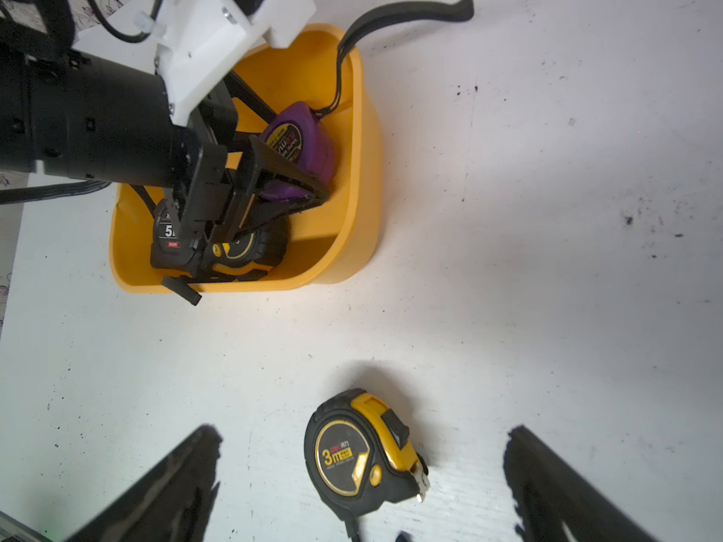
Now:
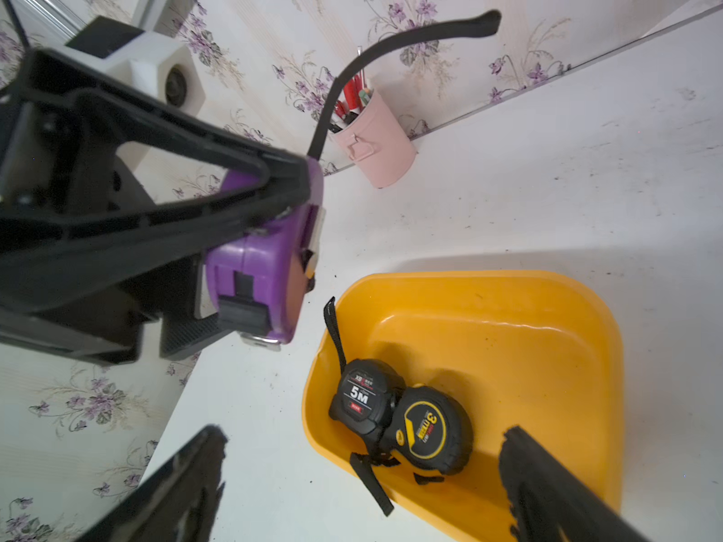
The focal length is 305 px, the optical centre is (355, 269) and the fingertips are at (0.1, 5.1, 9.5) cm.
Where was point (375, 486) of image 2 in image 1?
[186, 290]
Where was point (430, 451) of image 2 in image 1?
[243, 248]
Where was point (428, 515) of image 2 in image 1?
[237, 286]
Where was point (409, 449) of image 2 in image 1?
[226, 256]
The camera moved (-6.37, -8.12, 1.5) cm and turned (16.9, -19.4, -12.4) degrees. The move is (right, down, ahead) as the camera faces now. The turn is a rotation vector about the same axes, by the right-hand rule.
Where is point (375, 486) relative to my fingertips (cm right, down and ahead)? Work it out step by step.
Match in image 1: (186, 290)
Lens distortion: small, but non-square pixels can throw off triangulation
Depth ≈ 20.9 cm
Right of the camera ≈ 1.4 cm
Down from the camera ≈ 13.9 cm
Offset = (right, down, depth) - fingertips = (1.4, 13.9, 20.9) - (0.1, 5.1, 9.5) = (1.3, 8.8, 11.4) cm
Is that point where the fingertips would close? no
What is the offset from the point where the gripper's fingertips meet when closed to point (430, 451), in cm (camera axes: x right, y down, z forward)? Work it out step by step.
Match in image 1: (243, 248)
Lens distortion: small, but non-square pixels can throw off triangulation
Depth ≈ 23.2 cm
Right of the camera ≈ 5.7 cm
Down from the camera ≈ 12.9 cm
Offset = (right, down, depth) - fingertips = (5.7, 12.9, 23.2) - (0.1, 5.1, 9.5) = (5.6, 7.8, 13.7) cm
Is that point where the fingertips would close? no
